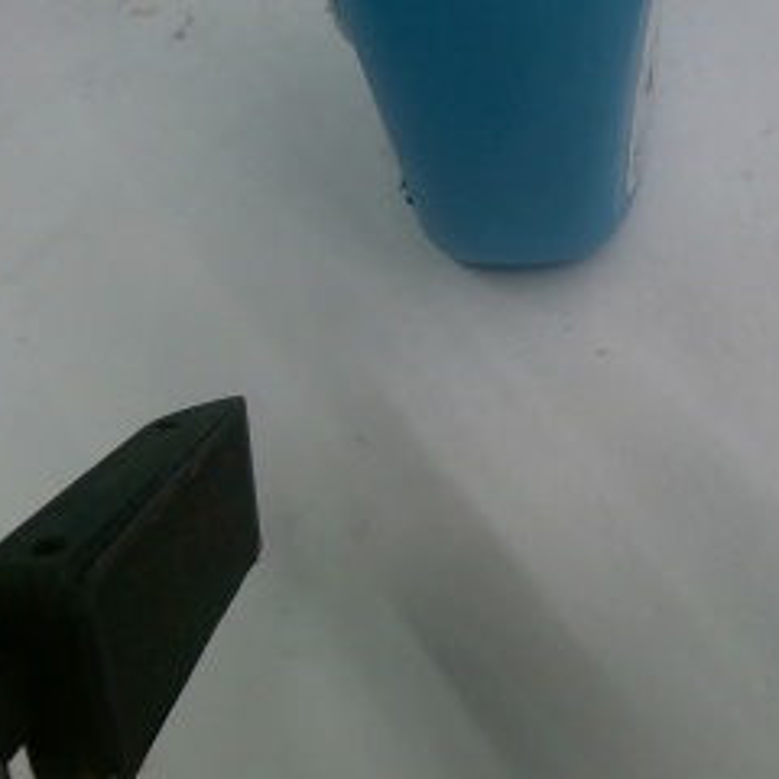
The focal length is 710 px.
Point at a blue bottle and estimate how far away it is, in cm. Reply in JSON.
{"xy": [511, 79], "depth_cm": 9.7}
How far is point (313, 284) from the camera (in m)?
0.149
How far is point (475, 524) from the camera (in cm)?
13.2
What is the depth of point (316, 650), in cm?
12.9
